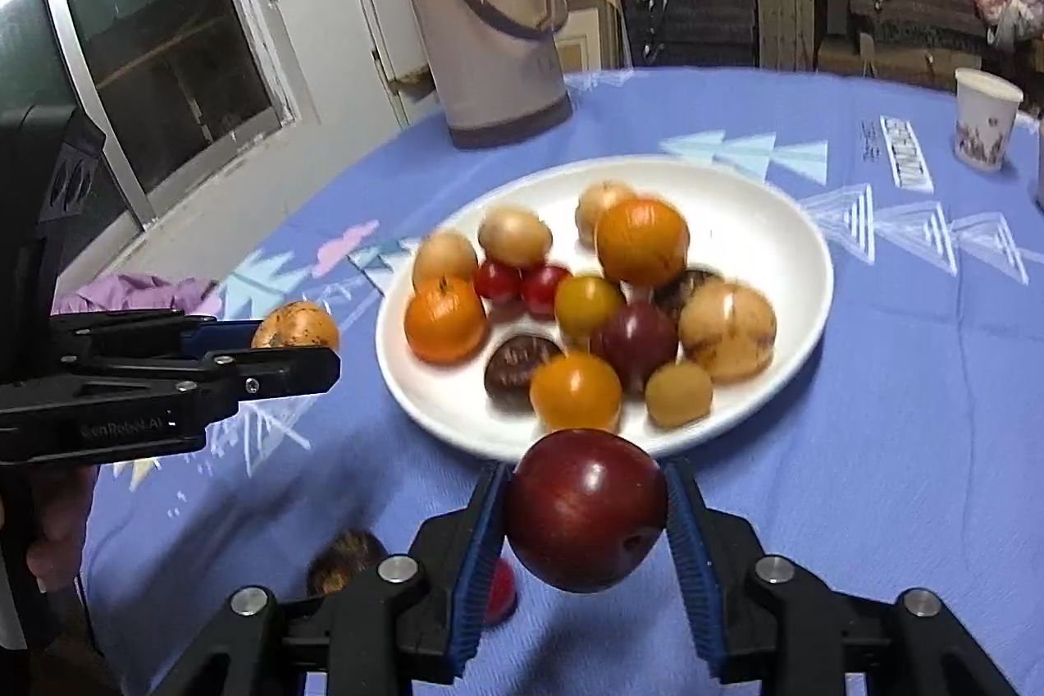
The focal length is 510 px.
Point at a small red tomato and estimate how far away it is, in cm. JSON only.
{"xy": [539, 281], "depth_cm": 27.5}
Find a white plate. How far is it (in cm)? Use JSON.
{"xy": [748, 233], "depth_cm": 30.5}
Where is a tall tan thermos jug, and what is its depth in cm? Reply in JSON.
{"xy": [489, 19], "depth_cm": 43.0}
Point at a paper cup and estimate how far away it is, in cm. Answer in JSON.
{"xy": [985, 130], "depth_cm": 31.7}
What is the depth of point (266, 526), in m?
0.226
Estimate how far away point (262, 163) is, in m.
1.158
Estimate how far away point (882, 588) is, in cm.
15.3
